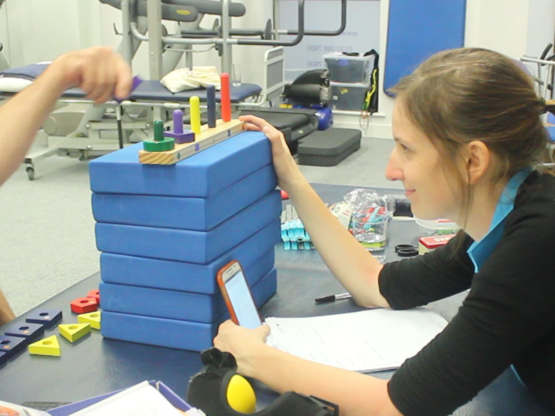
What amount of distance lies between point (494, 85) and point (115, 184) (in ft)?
1.95

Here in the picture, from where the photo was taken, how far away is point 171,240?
3.80 feet

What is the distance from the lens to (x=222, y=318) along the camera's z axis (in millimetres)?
1228

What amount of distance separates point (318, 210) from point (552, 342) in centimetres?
57

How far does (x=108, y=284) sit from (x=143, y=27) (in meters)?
4.07

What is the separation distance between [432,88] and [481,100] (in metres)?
0.07

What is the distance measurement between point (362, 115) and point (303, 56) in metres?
0.84

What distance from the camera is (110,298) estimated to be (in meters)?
1.23

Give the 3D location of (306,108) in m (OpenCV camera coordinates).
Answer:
(0.22, -0.76, 5.55)

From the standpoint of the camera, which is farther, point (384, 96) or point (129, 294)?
point (384, 96)

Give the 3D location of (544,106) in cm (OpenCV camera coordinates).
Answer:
(38, -15, 106)

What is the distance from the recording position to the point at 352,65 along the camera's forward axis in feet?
18.6

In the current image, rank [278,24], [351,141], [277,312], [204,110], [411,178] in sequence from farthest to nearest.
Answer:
[278,24]
[351,141]
[204,110]
[277,312]
[411,178]

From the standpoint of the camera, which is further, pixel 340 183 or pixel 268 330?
pixel 340 183

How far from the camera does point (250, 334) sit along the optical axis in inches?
45.0

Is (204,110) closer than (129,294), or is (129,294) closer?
(129,294)

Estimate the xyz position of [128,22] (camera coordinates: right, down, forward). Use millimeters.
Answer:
(-978, -1220, 4761)

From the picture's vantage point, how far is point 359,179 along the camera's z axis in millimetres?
4387

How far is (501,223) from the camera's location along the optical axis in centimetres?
106

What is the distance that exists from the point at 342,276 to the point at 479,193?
15.8 inches

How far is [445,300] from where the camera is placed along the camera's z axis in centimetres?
144

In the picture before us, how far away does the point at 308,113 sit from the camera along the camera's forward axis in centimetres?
516

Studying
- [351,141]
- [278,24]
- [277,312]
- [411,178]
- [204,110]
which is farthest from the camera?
[278,24]
